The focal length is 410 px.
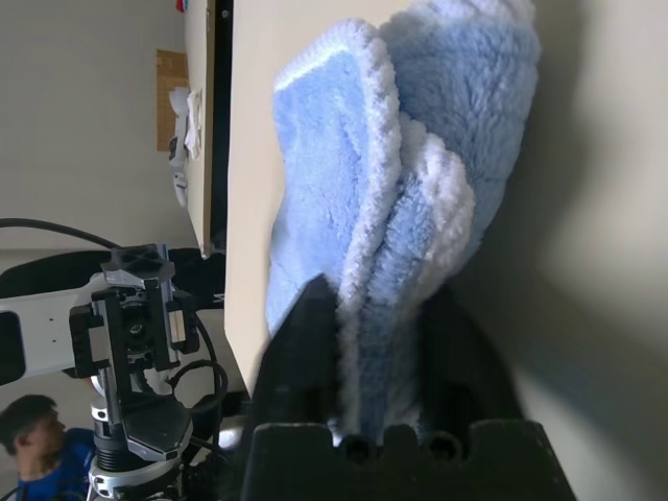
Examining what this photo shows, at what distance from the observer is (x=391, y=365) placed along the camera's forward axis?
10.3 centimetres

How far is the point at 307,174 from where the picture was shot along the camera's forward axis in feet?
0.46

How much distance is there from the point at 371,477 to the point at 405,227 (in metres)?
0.05

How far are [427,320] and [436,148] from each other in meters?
0.04

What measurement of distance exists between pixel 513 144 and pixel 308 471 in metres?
0.09

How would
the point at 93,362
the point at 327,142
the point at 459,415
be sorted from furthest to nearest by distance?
the point at 93,362 → the point at 327,142 → the point at 459,415

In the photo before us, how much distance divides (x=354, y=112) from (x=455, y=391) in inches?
2.86

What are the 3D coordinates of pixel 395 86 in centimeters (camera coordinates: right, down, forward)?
(1.5, -3.8, 9.9)

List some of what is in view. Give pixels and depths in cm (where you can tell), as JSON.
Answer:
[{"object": "layered cloth", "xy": [407, 188], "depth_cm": 9.7}, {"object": "person", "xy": [26, 432]}]

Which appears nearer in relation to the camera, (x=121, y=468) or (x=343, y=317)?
(x=343, y=317)

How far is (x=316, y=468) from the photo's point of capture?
0.205 feet

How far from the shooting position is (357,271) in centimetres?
10.0

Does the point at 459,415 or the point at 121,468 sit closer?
the point at 459,415

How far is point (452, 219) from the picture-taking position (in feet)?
0.31

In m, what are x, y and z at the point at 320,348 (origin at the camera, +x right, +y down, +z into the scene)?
(-0.002, 0.022, 0.092)

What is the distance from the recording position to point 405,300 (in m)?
0.10

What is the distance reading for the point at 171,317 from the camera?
0.841 feet

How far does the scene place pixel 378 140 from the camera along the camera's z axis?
0.10 m
